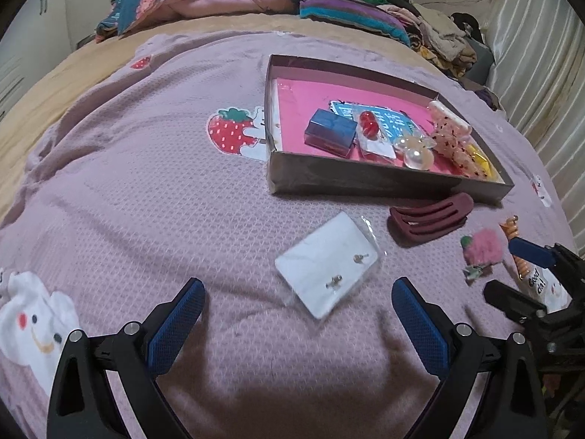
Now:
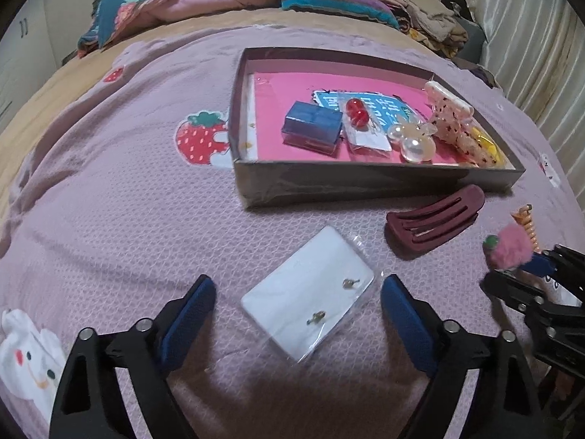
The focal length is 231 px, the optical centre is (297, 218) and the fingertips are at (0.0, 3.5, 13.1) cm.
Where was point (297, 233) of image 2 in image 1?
[316, 217]
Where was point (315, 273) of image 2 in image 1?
[333, 247]
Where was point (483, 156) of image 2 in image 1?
[476, 170]
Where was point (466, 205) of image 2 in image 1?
[456, 209]
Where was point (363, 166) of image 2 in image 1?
[373, 167]
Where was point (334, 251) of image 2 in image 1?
[347, 232]
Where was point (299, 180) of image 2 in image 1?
[322, 173]
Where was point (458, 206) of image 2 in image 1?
[450, 210]
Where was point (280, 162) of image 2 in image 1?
[309, 155]
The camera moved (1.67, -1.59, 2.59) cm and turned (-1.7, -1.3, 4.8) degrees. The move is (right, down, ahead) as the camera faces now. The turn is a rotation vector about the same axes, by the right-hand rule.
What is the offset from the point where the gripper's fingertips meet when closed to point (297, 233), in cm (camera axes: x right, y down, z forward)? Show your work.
In image 1: (316, 217)
Lens distortion: small
With the camera's turn undone = (316, 217) rotated by (1.7, 1.3, -4.8) degrees = (321, 208)
Disparity in y = 208 - 233 = -25 px
Pixels from centre = 208 - 218 = -10 px
Depth = (focal length · move down - pixels from centre · move ahead) / disparity = (231 · (-1.59) - (-10) · 2.59) / (-25) = (-367.29 - (-25.9)) / (-25) = -341.39 / (-25) = 13.7 cm
Right of the camera = (x - centre x) · depth / focal length = (297 - 297) · 13.7 / 231 = 0.0 cm
Down from the camera = (y - centre y) · depth / focal length = (233 - 218) · 13.7 / 231 = 0.9 cm
Offset = (right, down, depth) - fingertips = (0.0, 0.9, 13.7) - (0.0, 3.5, 13.1) = (0.0, -2.6, 0.6) cm
Is that point where the fingertips would close? no
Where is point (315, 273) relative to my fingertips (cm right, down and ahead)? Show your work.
In image 1: (333, 247)
Lens distortion: small
With the camera's turn undone = (333, 247) rotated by (1.7, 1.3, -4.8) degrees = (340, 237)
Disparity in y = 237 - 273 = -36 px
Pixels from centre = 237 - 218 = 19 px
Depth = (focal length · move down - pixels from centre · move ahead) / disparity = (231 · (-1.59) - 19 · 2.59) / (-36) = (-367.29 - 49.21) / (-36) = -416.5 / (-36) = 11.6 cm
Right of the camera = (x - centre x) · depth / focal length = (315 - 297) · 11.6 / 231 = 0.9 cm
Down from the camera = (y - centre y) · depth / focal length = (273 - 218) · 11.6 / 231 = 2.8 cm
Offset = (right, down, depth) - fingertips = (0.9, 2.8, 11.6) - (0.0, 3.5, 13.1) = (0.9, -0.7, -1.5) cm
Is that point where the fingertips would close? maybe
